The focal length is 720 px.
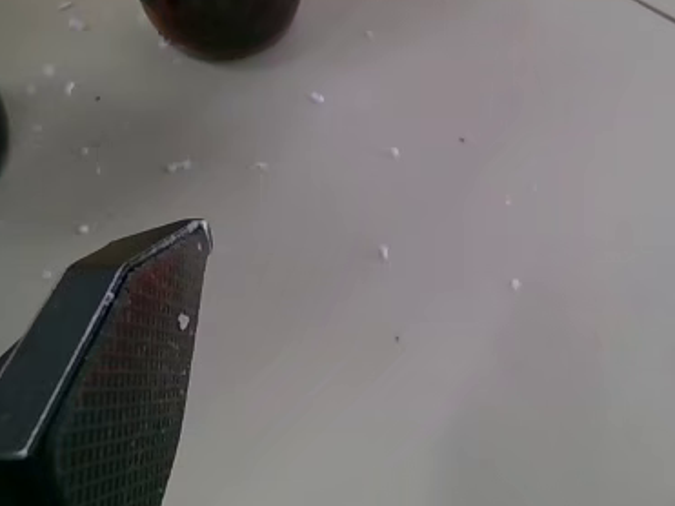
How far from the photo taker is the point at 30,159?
23.0 cm

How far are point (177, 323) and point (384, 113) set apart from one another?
170 millimetres

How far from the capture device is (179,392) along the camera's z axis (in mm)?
90

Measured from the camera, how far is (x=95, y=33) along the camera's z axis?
256 millimetres

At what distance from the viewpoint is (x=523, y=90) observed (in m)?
0.25

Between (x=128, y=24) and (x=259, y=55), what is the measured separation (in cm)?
5.0

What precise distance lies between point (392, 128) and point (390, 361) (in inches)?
3.26

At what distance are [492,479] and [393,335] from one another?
1.82 inches

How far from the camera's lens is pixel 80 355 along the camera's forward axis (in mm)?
66

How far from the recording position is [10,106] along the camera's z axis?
0.786 feet

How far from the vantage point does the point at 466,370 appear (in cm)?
20.3

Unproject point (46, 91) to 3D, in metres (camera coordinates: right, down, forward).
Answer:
(-0.099, -0.055, 0.243)

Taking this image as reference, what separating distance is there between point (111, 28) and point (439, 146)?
12.7cm

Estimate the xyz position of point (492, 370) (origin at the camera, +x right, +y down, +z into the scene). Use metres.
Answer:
(0.044, 0.033, 0.203)

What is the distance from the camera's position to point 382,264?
0.22 metres

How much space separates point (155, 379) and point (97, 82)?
191mm

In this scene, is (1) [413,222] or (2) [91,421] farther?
(1) [413,222]

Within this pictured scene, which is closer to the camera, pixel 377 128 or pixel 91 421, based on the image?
pixel 91 421

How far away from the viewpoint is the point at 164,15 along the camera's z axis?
23.2 cm

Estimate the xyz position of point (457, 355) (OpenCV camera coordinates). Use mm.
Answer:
(34, 29, 205)

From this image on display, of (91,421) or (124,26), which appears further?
(124,26)
